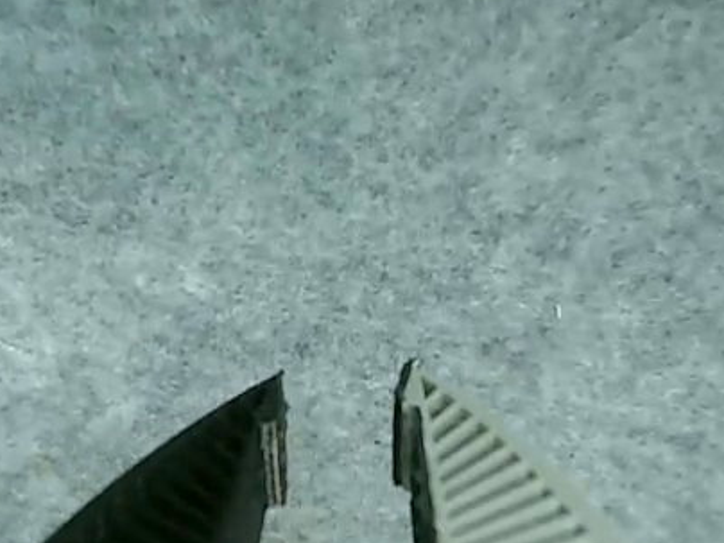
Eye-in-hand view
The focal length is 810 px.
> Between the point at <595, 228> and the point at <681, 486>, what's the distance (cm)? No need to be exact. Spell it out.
Six centimetres.
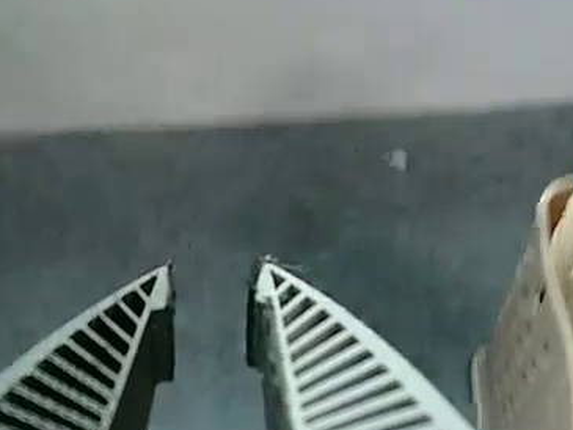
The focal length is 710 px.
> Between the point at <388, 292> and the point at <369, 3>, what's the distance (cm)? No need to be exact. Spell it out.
Eighteen centimetres.
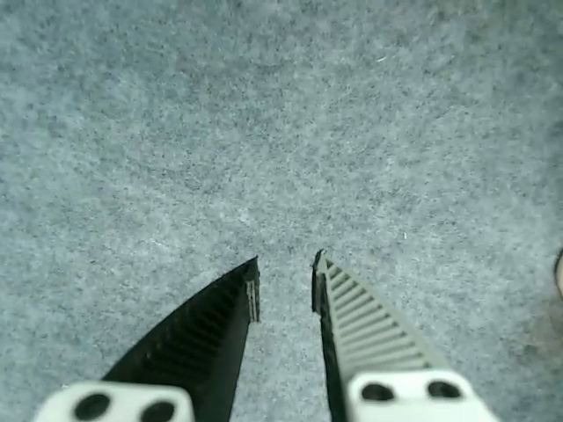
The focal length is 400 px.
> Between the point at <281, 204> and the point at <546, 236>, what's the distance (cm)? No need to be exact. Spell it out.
Eleven centimetres.
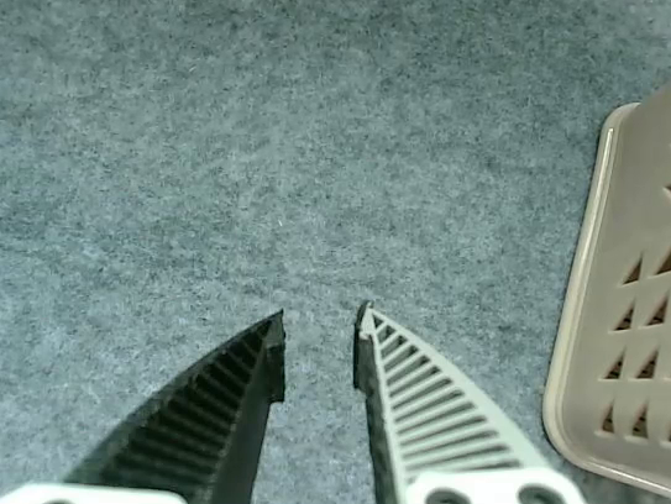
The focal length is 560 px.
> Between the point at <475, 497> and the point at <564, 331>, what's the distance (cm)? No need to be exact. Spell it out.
Fourteen centimetres.
